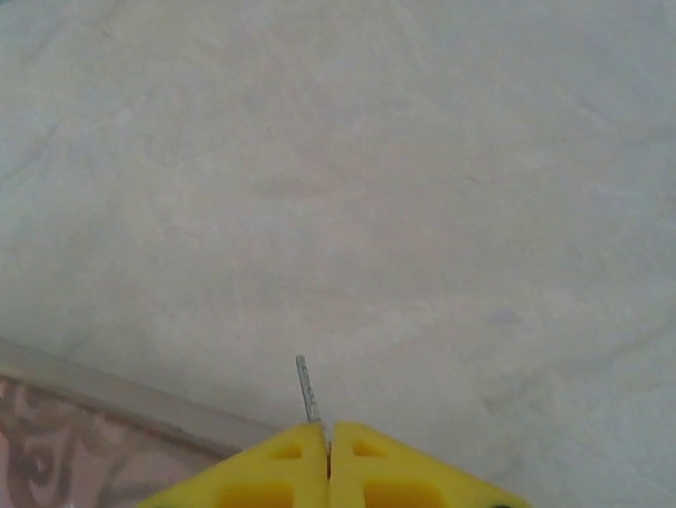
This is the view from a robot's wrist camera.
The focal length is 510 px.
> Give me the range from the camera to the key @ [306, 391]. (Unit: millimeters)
215
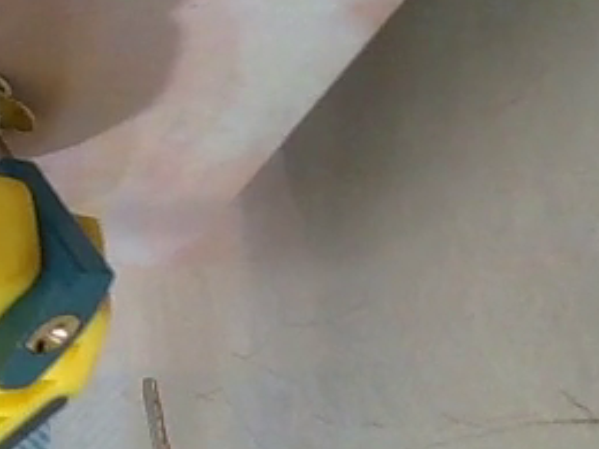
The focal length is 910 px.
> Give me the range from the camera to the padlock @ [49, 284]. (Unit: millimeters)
122
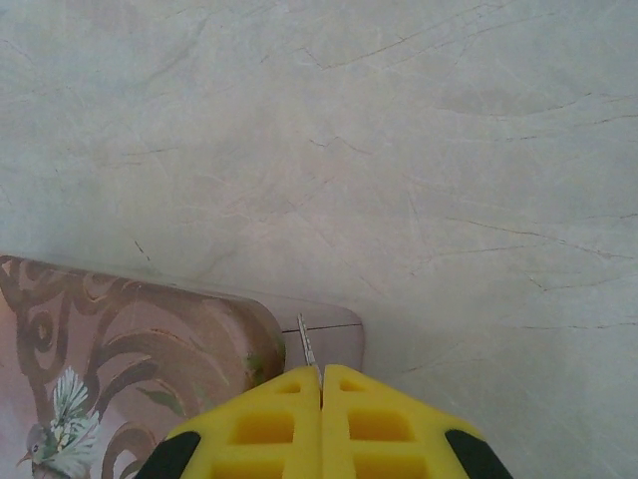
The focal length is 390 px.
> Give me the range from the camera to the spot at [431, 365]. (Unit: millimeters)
149
